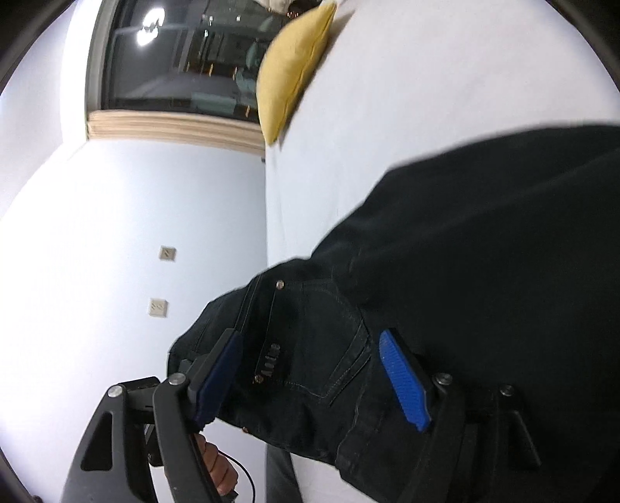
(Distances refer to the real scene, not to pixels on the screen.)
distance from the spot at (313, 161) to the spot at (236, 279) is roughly 1261 millimetres
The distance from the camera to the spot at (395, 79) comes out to 176 millimetres.
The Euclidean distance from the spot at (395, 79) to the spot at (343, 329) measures 245 millimetres.
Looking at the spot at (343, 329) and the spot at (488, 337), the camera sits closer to the spot at (488, 337).
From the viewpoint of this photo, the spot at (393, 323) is 143 millimetres away.
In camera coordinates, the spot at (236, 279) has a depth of 1486 millimetres.
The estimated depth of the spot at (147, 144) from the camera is 1659 millimetres.
